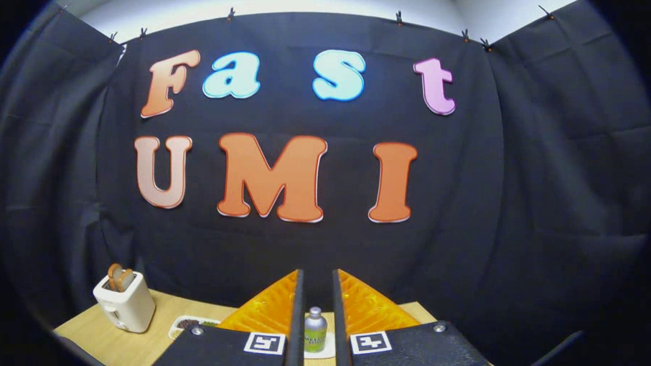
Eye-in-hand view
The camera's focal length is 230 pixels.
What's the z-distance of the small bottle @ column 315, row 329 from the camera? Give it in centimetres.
The small bottle @ column 315, row 329 sits about 45.1 cm away.
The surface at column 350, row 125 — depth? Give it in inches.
It's roughly 30.1 in from the lens.
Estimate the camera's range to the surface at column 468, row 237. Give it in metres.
0.792 m.
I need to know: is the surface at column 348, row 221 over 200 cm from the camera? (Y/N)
N
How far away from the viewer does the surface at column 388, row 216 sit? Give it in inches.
Approximately 31.3 in.
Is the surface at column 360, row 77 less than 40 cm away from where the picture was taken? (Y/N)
N
